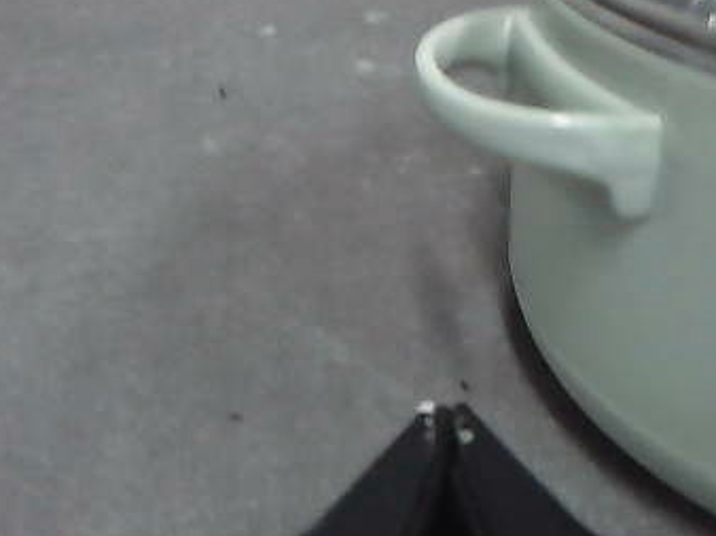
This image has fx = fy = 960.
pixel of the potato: Can't see any potato.
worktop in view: Yes.
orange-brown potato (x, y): No orange-brown potato in this image.
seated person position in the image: Seated person not found.
